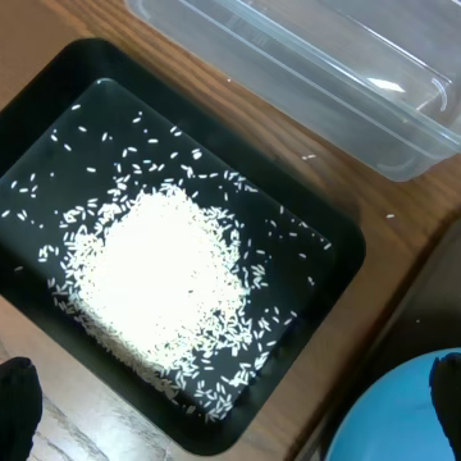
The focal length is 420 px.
| left-right and up-down from the tool axis to the black tray @ (92, 90) | 11.7 cm left / 2.6 cm up. |
| fingertips to the black tray @ (92, 90) along approach axis | 28.9 cm. |
